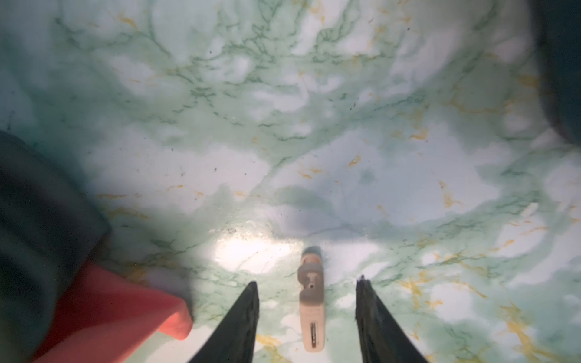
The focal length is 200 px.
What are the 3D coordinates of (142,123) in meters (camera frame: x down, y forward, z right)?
(-0.029, 0.118, -0.093)

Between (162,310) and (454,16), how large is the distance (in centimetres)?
22.1

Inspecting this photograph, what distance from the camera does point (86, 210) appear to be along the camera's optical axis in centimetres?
12.1

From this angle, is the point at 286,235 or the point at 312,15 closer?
the point at 312,15

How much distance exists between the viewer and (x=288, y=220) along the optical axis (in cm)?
12.8

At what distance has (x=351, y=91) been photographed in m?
0.114

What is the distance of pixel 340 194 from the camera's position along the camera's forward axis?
125 mm

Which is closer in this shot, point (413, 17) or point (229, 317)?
point (229, 317)

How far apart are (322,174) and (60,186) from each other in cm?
15.1

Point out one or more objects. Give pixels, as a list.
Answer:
- beige clothespin (311,302)

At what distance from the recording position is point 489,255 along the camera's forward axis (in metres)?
0.133

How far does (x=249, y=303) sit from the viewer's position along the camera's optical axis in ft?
0.251

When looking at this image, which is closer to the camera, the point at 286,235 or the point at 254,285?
the point at 254,285

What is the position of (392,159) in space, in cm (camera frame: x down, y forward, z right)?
(-1.0, 12.1, 5.4)

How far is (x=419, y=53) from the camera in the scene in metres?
0.111

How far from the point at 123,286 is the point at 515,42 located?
0.260 metres

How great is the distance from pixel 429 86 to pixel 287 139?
84 mm

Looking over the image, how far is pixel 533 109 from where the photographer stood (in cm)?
11.6
